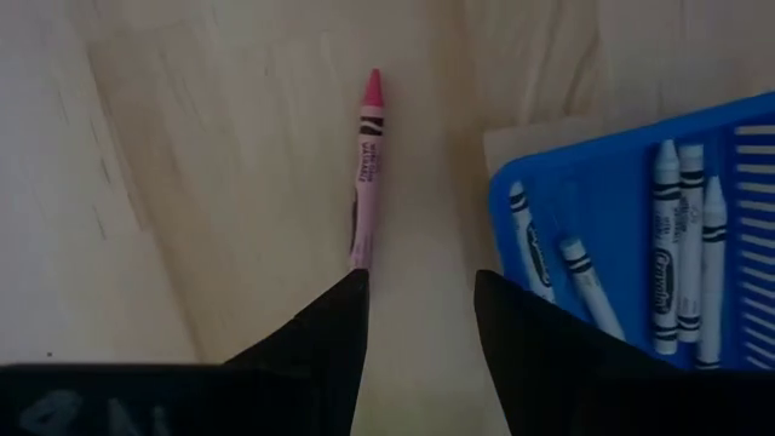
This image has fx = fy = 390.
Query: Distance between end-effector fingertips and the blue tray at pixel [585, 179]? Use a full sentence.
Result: The distance from the fingertips to the blue tray is 3.4 in.
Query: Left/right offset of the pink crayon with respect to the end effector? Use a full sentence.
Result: Seen from the wrist camera, the pink crayon is offset from the fingertips by 0.7 in left.
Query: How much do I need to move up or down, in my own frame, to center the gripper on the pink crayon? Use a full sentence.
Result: The TCP, moving up or down in the tool frame to center on the pink crayon, needs to go 1.7 in up.
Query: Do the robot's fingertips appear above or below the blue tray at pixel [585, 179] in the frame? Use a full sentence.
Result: The robot's fingertips appear below the blue tray at pixel [585, 179] in the frame.
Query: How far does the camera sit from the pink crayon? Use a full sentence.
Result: From the lens, the pink crayon is about 5.5 in away.
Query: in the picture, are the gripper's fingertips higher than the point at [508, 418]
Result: Yes.
